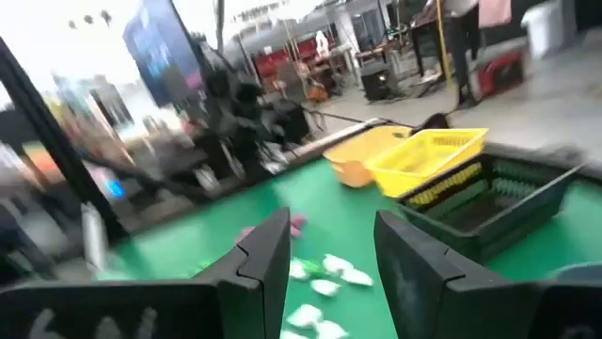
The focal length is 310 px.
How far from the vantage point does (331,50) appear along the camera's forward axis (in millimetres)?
3865

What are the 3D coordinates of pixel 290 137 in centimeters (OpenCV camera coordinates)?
(-2.6, -6.8, 63.3)

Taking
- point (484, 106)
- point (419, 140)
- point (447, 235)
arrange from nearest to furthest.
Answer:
point (447, 235), point (419, 140), point (484, 106)

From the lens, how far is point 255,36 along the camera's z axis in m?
3.520

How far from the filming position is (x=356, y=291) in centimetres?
33.3

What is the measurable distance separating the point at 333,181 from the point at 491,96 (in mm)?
2754

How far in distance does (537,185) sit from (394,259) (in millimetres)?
355

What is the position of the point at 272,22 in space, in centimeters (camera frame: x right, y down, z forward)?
(-35.8, -172.2, 355.0)

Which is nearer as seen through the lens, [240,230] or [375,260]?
[375,260]

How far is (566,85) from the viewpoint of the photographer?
2366 mm

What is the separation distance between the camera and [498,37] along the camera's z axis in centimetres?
320.9

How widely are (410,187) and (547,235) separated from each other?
16.0 cm

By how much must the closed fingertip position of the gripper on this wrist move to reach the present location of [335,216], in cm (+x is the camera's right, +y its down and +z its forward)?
(4.0, 5.4, 37.2)

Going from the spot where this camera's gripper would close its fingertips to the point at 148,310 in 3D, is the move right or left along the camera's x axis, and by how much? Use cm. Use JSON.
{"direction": "left", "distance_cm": 2.9}

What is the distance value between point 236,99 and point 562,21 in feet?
13.237

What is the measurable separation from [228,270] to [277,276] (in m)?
0.018

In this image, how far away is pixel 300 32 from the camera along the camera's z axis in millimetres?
3677

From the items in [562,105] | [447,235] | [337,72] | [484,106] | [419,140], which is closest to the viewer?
[447,235]

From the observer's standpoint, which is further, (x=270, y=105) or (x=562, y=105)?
(x=562, y=105)

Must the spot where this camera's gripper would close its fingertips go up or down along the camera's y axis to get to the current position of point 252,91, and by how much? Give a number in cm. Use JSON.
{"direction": "up", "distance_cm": 16.9}

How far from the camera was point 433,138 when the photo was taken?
51.3 centimetres

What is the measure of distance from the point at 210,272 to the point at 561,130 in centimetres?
236.6

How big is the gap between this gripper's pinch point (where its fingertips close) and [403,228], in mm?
29

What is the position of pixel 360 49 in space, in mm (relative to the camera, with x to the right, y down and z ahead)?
(735, -1535, 3886)

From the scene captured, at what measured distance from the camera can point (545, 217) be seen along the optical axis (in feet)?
0.999

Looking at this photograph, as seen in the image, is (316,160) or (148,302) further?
(316,160)

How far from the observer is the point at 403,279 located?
7.8cm
